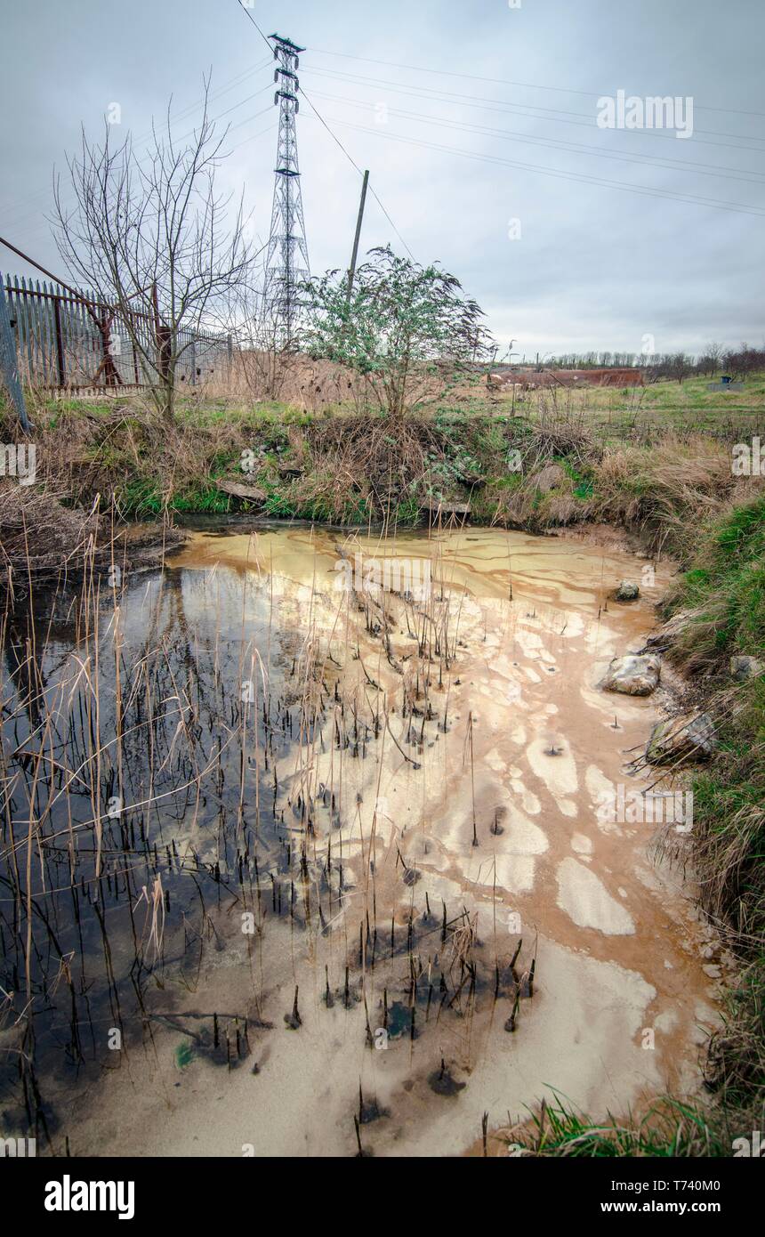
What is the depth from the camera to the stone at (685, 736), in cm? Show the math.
Opposite edges: (648, 741), (716, 741)
Actual size across the view ≈ 38.0 cm
Size in pixels = 716 − 648 = 68 px
Focal length ≈ 640 px
Distance = focal length × actual size ÷ size in pixels = 640 × 38.0 ÷ 68 = 357.6 cm
